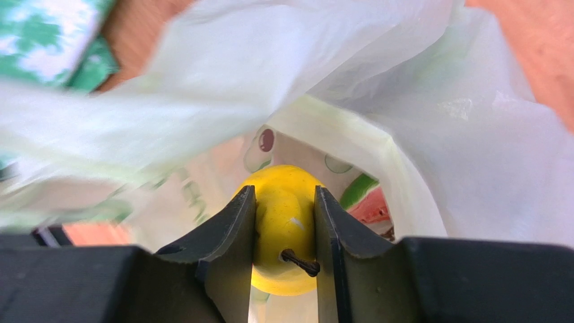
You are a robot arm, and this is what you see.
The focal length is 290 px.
How distant is the yellow pear seen at (276, 229) from the watermelon slice seen at (369, 202)? In centimetres, please. Tell me briefly.
=> approx 19.5 centimetres
The yellow pear seen at (276, 229) vs the watermelon slice seen at (369, 202): is the first one nearer the camera?
=> yep
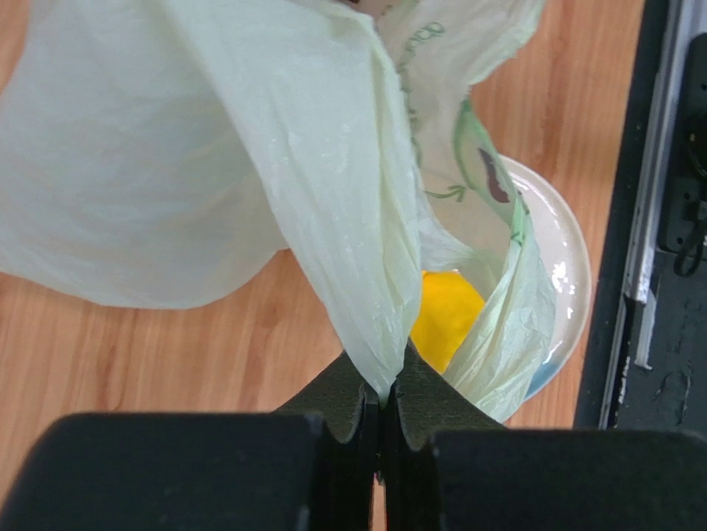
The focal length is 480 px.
How distant is the spot at pixel (571, 77) from the plate seen at (560, 254)? In centimetres, please. Tell me briefly.
=> approx 15.4 centimetres
The spot at pixel (130, 509) vs the spot at pixel (599, 280): is the first one nearer the camera?
=> yep
